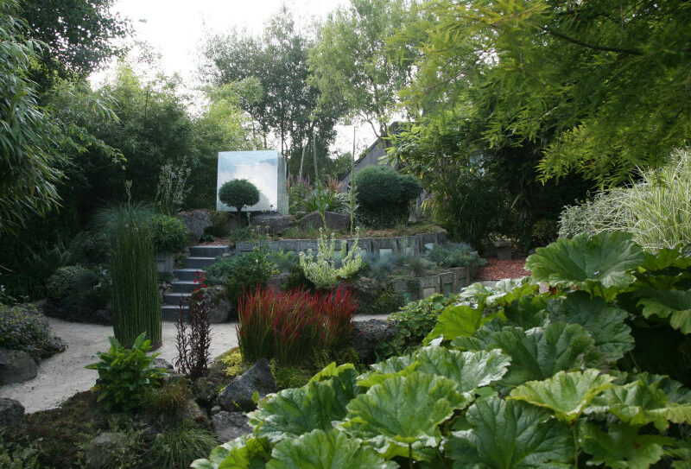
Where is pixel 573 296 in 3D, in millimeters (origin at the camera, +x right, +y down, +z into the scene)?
(617, 168, 1229)

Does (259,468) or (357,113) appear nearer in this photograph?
(259,468)

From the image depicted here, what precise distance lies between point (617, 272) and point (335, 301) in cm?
267

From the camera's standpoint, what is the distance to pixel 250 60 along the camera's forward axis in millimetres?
23016

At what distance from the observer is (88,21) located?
8047 mm

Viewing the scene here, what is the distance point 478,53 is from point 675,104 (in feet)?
2.17

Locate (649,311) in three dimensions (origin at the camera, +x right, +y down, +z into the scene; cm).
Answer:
(72, 18, 107)

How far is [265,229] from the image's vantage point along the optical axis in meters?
9.02

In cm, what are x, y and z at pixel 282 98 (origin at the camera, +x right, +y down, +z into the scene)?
(-326, -700, 2331)

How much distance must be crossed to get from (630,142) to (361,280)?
4658 millimetres

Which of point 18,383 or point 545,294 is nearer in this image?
point 545,294

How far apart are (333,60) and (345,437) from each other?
19672 mm

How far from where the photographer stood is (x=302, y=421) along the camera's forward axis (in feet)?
2.80

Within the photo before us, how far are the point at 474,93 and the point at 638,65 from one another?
51 centimetres

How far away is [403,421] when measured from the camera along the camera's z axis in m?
0.73

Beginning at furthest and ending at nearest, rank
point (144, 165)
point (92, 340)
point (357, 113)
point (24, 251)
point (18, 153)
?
point (357, 113)
point (144, 165)
point (24, 251)
point (92, 340)
point (18, 153)

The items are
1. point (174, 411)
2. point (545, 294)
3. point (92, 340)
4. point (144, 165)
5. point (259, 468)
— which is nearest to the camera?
point (259, 468)

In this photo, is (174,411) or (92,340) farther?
(92,340)

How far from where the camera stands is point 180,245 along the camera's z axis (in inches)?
309

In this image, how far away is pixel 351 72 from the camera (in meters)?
19.1

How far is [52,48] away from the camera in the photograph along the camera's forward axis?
7.78 m

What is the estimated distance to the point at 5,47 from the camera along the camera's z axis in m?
3.92

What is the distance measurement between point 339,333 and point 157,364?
136 centimetres
